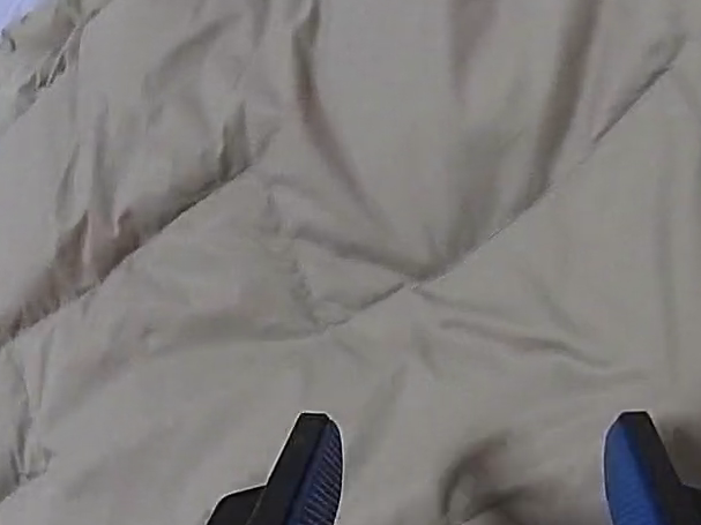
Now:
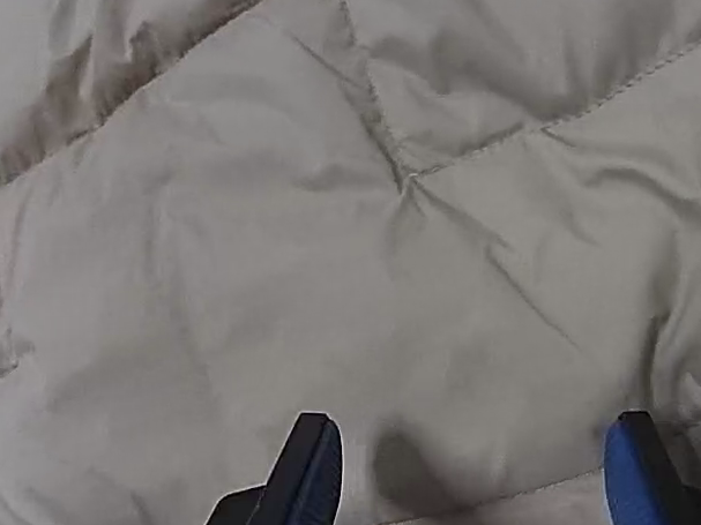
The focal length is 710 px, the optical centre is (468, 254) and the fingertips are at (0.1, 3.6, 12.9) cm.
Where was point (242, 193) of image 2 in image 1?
[206, 341]
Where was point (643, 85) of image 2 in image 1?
[482, 251]
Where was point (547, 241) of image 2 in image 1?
[420, 376]
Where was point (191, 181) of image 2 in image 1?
[169, 332]
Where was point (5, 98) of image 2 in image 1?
[24, 258]
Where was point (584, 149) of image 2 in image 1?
[444, 303]
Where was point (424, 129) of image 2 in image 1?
[334, 291]
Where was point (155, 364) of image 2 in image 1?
[147, 467]
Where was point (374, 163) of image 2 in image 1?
[300, 320]
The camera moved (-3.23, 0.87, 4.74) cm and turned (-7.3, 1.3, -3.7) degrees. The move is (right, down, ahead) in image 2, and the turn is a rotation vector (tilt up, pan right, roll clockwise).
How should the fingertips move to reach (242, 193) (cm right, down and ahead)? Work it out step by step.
Same point in image 1: (206, 341)
Lens distortion: too large to triangulate
Estimated depth: about 14.9 cm
Right of the camera: about -4.9 cm
Down from the camera: about -1.3 cm
From the fingertips = (right, down, depth) - fingertips = (-4.9, -1.3, 14.9) - (0.1, 3.6, 12.9) = (-5.0, -4.9, 2.0) cm
Is that point where the fingertips would close? no
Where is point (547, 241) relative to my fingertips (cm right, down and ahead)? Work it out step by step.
Same point in image 1: (420, 376)
Lens distortion: small
Corrected for the turn = (420, 376) rotated by (7.3, -1.3, 3.7) degrees = (400, 281)
Shift in x = 400 - 547 = -147 px
Pixels from centre = 400 - 468 = -68 px
Depth = (focal length * move right - pixels from centre * move ahead) / shift = (710 * (-3.23) - (-68) * 4.74) / (-147) = (-2293.3 - (-322.32)) / (-147) = -1970.98 / (-147) = 13.4 cm
Right of the camera = (x - centre x) * depth / focal length = (547 - 468) * 13.4 / 710 = 1.5 cm
Down from the camera = (y - centre y) * depth / focal length = (241 - 254) * 13.4 / 710 = -0.2 cm
From the fingertips = (right, down, depth) - fingertips = (1.5, -0.2, 13.4) - (0.1, 3.6, 12.9) = (1.4, -3.8, 0.5) cm
Is that point where the fingertips would close? no
